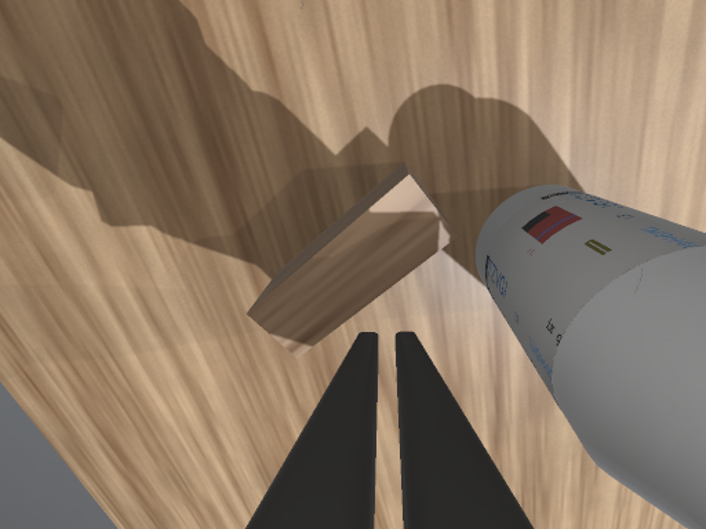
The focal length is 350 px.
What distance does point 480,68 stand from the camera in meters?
0.108

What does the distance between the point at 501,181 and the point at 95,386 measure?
192mm

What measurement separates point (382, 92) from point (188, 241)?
0.087 meters

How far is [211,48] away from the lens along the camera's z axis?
0.377ft

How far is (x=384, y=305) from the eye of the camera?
0.140m

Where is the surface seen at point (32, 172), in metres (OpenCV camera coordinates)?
(-0.108, -0.030, 0.134)

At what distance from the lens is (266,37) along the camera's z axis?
0.112 meters

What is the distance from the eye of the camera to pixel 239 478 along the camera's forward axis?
184 millimetres

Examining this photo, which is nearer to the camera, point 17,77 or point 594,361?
point 594,361

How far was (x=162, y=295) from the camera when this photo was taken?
14.8 cm

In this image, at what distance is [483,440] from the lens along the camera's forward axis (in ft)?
0.529

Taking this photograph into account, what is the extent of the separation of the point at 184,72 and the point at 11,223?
0.287ft

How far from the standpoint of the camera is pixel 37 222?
0.141 meters

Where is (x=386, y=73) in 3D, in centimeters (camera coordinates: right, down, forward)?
(1.1, -5.8, 11.2)

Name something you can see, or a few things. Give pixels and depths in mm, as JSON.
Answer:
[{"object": "bottle", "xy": [680, 372], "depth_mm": 43}, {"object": "block", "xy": [353, 262], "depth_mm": 99}]

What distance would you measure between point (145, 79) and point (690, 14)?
0.163 metres
